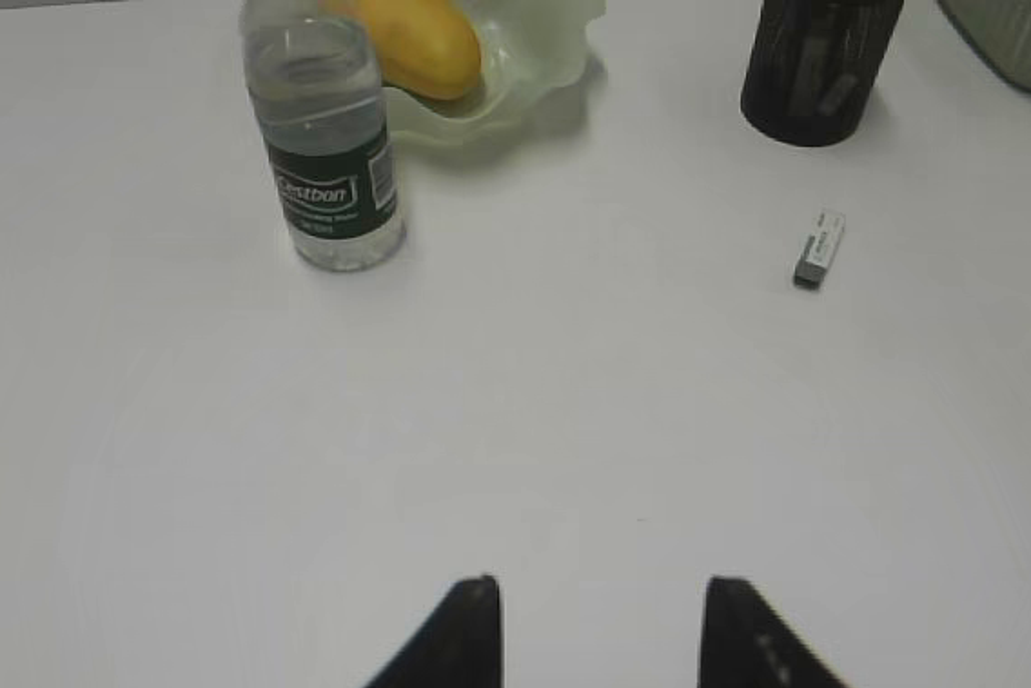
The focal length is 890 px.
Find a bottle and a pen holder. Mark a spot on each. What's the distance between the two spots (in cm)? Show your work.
Bottle: at (311, 62), depth ~ 39.0 cm
Pen holder: at (819, 49), depth ~ 53.4 cm
Difference across the image ~ 26.5 cm
Depth difference = 53.4 - 39.0 = 14.4 cm
Total distance = sqrt(difference across the image**2 + depth difference**2) = sqrt(26.5**2 + 14.4**2) = 30.2 cm
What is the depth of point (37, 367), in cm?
42.8
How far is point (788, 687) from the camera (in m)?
0.089
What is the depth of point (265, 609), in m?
0.368
